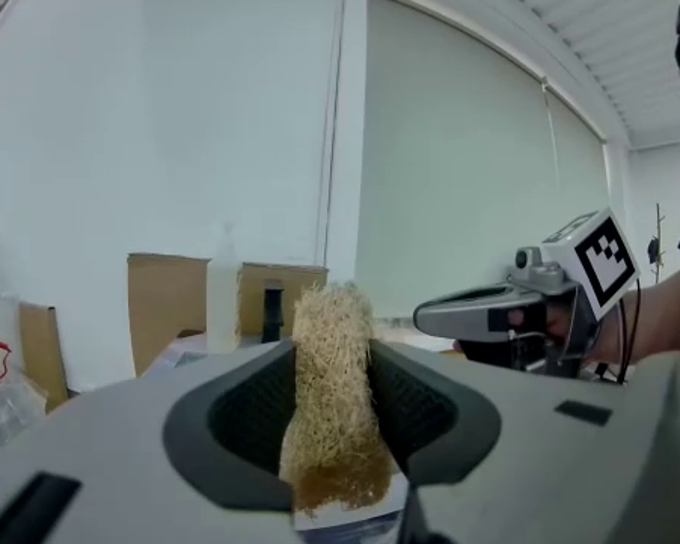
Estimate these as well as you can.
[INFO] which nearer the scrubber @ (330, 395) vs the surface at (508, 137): The scrubber @ (330, 395).
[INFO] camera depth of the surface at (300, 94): 610 mm.
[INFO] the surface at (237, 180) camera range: 604 mm.
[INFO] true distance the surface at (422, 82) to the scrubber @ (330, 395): 1385 mm.
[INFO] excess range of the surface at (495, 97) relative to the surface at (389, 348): 954 mm.
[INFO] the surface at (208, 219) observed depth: 597 mm.
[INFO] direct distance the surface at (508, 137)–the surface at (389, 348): 1711 mm.
